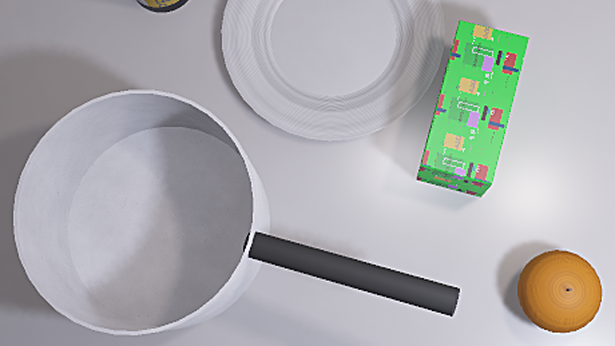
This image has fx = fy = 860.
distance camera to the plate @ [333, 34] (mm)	825
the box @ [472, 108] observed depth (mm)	728
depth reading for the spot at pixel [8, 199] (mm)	825
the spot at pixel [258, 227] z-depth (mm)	708
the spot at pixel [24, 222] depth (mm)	716
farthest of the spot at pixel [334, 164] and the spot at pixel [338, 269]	spot at pixel [334, 164]
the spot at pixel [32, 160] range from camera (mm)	712
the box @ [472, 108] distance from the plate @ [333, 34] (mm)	171
